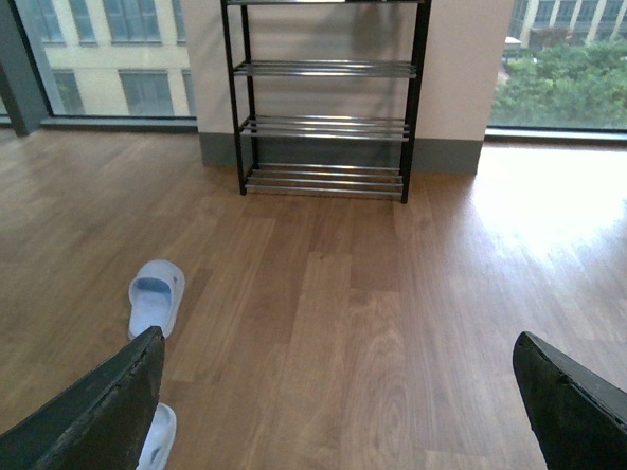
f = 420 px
From where the picture was taken, point x=163, y=409 is about 0.6 m away.
From where the picture was taken, point x=411, y=59 is about 1.3 m away.
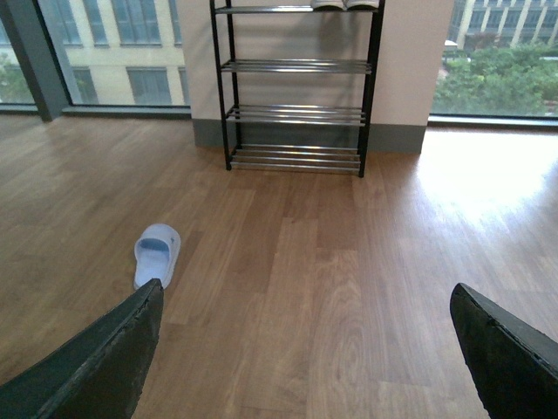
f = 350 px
From where the picture was taken, point x=282, y=347 is about 0.7 m away.
From where the picture was taken, point x=23, y=150 is about 1.4 m away.
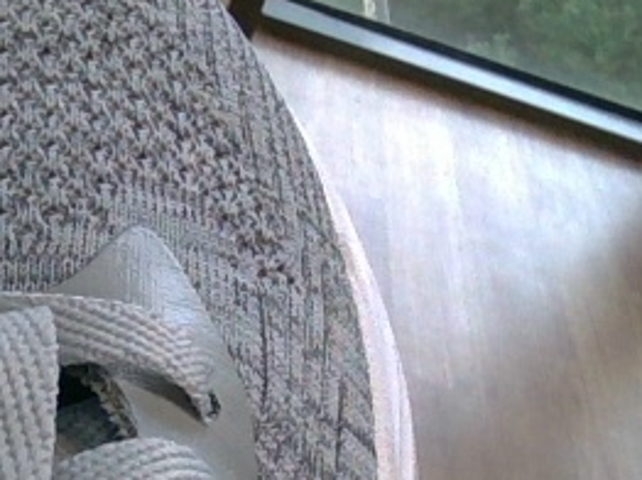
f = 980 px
From where the picture was taken, point x=202, y=429 is about 0.1 m away.
From where the picture was taken, point x=564, y=385 is about 1.2 m away.
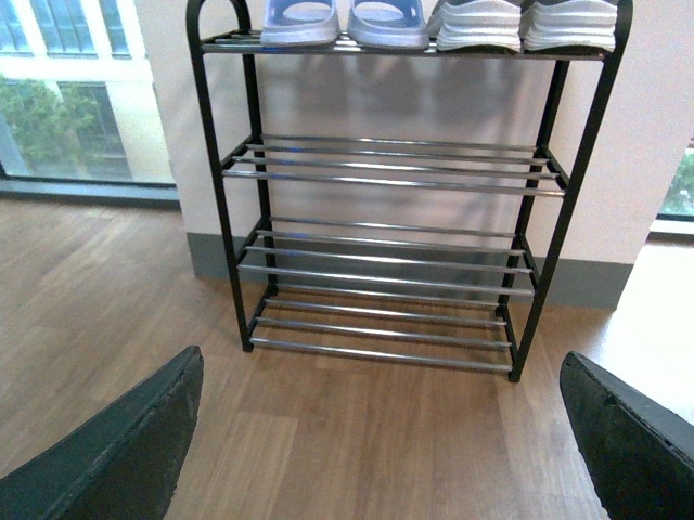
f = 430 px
From where the picture was taken, point x=272, y=143 is about 0.8 m away.
From where the picture was taken, point x=221, y=485 is about 0.6 m away.
